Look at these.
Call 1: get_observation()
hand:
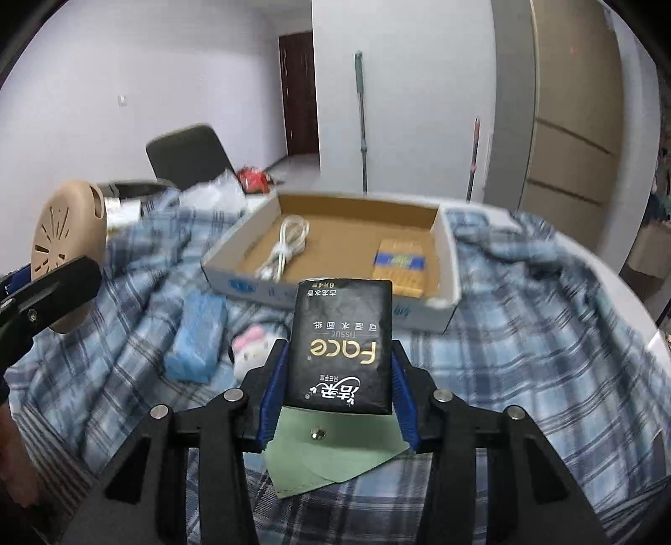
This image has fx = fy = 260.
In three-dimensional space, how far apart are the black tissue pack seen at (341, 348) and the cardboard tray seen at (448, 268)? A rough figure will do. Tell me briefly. 167 mm or so.
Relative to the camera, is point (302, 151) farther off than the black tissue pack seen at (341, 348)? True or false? True
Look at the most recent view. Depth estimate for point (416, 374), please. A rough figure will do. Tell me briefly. Maybe 91 mm.
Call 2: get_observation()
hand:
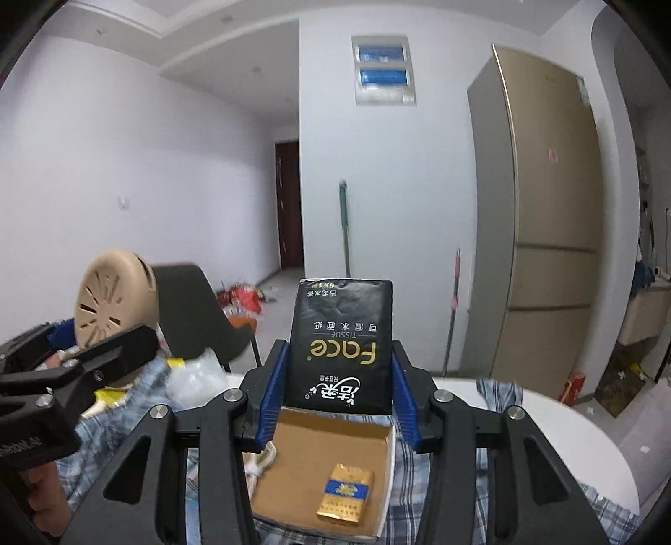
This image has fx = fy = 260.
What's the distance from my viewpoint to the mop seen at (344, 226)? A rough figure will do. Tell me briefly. 1312 mm from the camera.
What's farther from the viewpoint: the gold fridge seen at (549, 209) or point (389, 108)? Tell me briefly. My answer is point (389, 108).
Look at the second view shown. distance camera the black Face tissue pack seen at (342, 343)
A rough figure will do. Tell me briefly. Depth: 107 mm.
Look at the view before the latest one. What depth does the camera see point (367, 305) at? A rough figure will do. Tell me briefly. Looks like 114 mm.
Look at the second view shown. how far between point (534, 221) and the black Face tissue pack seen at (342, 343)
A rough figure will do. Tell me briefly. Around 968 mm, point to point.
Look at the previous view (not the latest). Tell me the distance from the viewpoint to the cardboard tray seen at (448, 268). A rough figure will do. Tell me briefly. The depth is 229 mm.
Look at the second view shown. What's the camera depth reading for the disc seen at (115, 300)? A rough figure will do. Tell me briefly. Looks like 97 mm.
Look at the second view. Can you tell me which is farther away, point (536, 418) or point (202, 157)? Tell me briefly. Point (202, 157) is the more distant one.
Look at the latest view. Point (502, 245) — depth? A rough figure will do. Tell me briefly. 884 mm.
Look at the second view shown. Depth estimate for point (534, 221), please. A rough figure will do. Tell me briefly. It's roughly 706 mm from the lens.
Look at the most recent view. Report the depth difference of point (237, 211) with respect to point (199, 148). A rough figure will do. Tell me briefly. 859 mm behind.
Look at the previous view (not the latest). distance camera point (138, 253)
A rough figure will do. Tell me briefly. About 274 mm.
